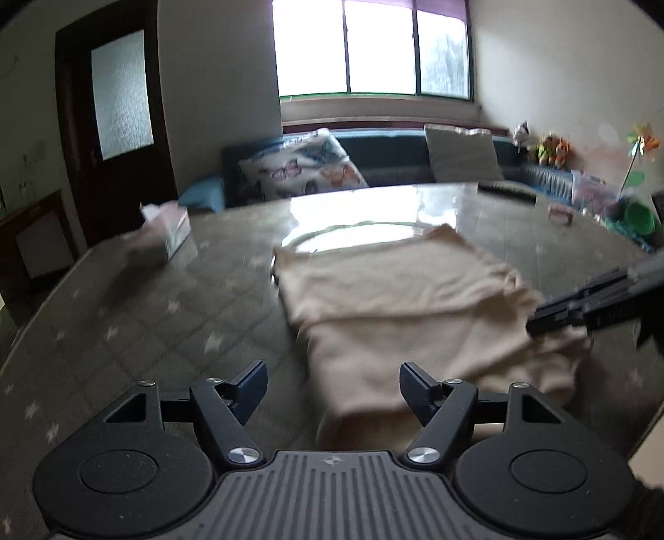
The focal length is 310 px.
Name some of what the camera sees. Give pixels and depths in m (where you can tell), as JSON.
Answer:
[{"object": "green bowl", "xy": [639, 216]}, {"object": "cream garment", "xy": [407, 308]}, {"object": "round glass-topped table", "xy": [166, 316]}, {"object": "sofa", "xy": [390, 162], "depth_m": 1.919}, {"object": "tissue box", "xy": [166, 233], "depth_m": 0.432}]

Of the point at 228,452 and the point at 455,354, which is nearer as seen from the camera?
the point at 228,452

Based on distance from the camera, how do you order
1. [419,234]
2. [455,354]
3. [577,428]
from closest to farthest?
1. [577,428]
2. [455,354]
3. [419,234]

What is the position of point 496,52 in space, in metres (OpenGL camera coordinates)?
(1.527, 2.271, -1.952)

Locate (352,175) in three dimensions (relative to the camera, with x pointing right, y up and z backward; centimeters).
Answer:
(9.7, 66.3, -165.9)

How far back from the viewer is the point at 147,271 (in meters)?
0.42

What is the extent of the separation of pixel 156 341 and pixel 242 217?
0.36 metres

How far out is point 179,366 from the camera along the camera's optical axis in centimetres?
25.6

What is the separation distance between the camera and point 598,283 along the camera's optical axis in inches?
7.98

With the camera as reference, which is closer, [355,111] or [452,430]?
[452,430]

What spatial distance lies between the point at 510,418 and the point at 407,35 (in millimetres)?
3280

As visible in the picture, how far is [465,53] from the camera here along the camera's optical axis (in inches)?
89.53

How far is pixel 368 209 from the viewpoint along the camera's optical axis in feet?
1.91

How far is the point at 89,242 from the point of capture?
1788 mm

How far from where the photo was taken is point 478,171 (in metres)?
1.90

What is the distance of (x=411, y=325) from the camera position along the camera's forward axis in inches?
10.34

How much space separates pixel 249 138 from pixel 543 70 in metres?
2.38

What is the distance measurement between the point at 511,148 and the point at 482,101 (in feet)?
2.96
